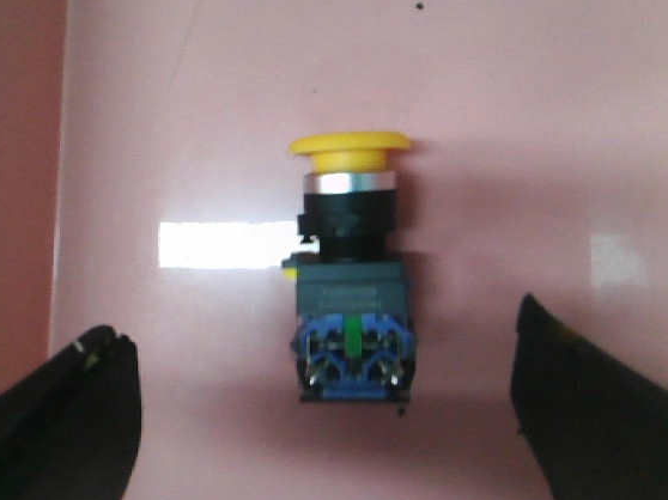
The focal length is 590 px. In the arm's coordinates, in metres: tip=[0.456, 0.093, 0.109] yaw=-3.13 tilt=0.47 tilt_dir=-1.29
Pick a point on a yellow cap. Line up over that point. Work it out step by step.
Yellow cap: at (344, 151)
Spot straight below the gripper: (349, 331)
Error right in the image: about 0.000 m
Error up in the image: about 0.052 m
Image right, in the arm's axes = (cos(yaw), sin(yaw)) = (cos(-3.13), sin(-3.13)) = (-1.000, -0.012)
Image up, in the arm's axes = (-sin(yaw), cos(yaw)) = (0.012, -1.000)
Move = error right * image right + error up * image up = 0.000 * (-1.000, -0.012) + 0.052 * (0.012, -1.000) = (0.001, -0.052) m
Goal = tip + move = (0.456, 0.093) + (0.001, -0.052) = (0.457, 0.041) m
Distance to move = sqrt(0.001^2 + (-0.052)^2) = 0.052 m
Already lined up (within 0.02 m)? 0.052 >= 0.02, so no
